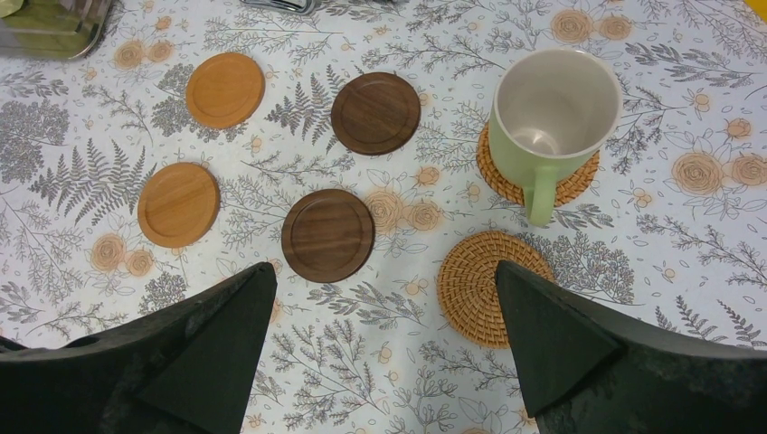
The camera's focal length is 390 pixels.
Question: Question for the scene: gripper goes 100 millimeters ahead in its facing direction — is the bare woven coaster at [467, 294] still beyond it? (yes/no)
Answer: No.

Question: Along the gripper's pointing direction, would the pale green cup lie beyond a 92 millimeters advance? (yes/no)
Answer: Yes.

Question: Looking down from my wrist, is the pale green cup off to my left? (yes/no)
Answer: No.

